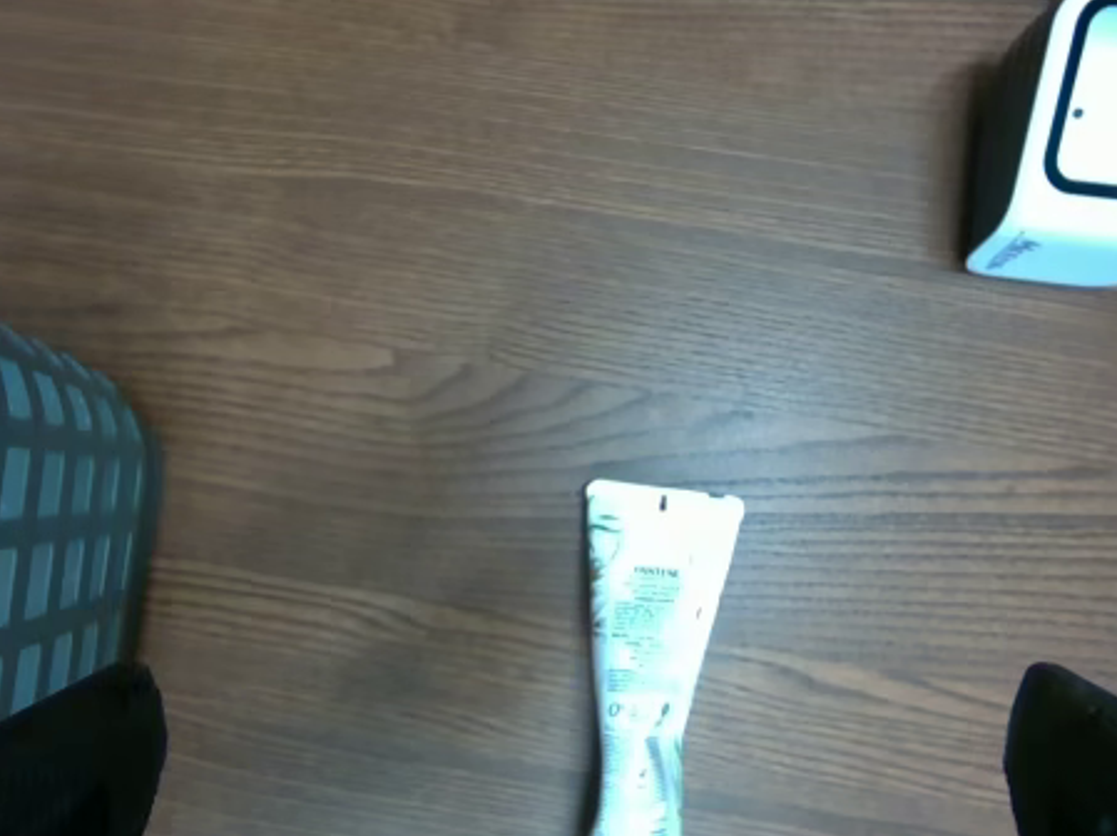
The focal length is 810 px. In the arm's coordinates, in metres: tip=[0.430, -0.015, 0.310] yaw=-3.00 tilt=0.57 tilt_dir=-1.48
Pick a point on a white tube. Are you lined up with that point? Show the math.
White tube: at (660, 531)
Spot straight below the gripper: (548, 559)
Offset right in the picture ≈ 0.054 m
Offset up in the picture ≈ 0.015 m
Picture right, in the arm's axes = (cos(yaw), sin(yaw)) = (cos(-3.00), sin(-3.00)) = (-0.990, -0.141)
Picture up, in the arm's axes = (-sin(yaw), cos(yaw)) = (0.141, -0.990)
Move = offset right × picture right + offset up × picture up = 0.054 × (-0.990, -0.141) + 0.015 × (0.141, -0.990) = (-0.051, -0.022) m
New position = tip + move = (0.430, -0.015) + (-0.051, -0.022) = (0.379, -0.037) m
Length of the move = √((-0.051)² + (-0.022)²) = 0.056 m
Lined up (within 0.02 m)? 0.056 ≥ 0.02, so no
